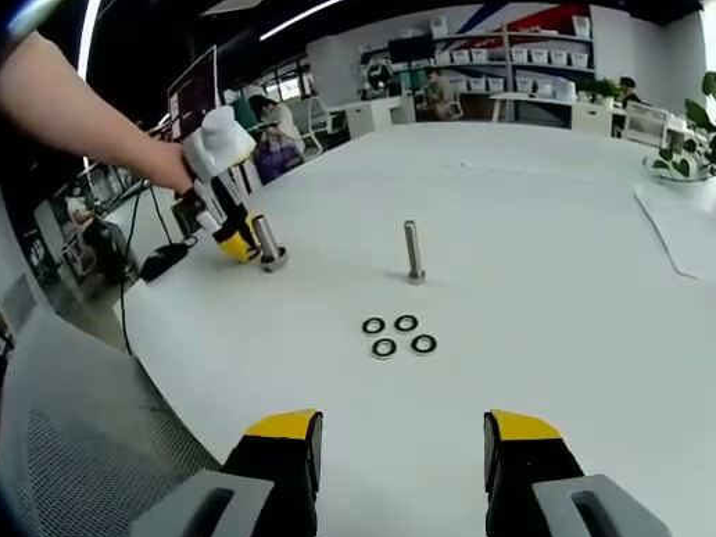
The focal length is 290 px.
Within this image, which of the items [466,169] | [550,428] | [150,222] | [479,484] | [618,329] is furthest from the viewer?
[150,222]

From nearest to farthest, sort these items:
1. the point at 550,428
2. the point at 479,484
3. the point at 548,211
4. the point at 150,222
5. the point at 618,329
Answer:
the point at 550,428 → the point at 479,484 → the point at 618,329 → the point at 548,211 → the point at 150,222

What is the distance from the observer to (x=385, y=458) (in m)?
0.149

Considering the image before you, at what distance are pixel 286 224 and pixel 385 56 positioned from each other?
5.109 m

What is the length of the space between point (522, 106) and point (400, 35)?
7.893 ft

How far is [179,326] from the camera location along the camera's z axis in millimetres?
315

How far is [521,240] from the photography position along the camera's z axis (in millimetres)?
291

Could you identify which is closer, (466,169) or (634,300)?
(634,300)

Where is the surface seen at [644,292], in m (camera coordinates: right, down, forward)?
(0.272, 0.018, 0.179)

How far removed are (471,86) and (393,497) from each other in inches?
208.76

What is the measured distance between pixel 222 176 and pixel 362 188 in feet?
0.839

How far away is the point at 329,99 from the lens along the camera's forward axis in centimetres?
484.6

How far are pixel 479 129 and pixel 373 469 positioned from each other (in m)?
0.965

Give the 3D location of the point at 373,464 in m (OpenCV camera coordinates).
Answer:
(0.007, 0.117, 0.147)

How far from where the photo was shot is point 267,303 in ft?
1.010

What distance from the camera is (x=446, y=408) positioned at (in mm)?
166

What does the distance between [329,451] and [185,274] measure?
1.320 ft

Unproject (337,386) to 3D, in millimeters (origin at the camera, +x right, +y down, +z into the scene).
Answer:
(-16, 86, 202)

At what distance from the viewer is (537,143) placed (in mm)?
612

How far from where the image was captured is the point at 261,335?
0.878ft

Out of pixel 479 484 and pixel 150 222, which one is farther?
pixel 150 222

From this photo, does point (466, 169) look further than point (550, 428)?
Yes

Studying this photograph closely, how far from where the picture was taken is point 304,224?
45.3 cm
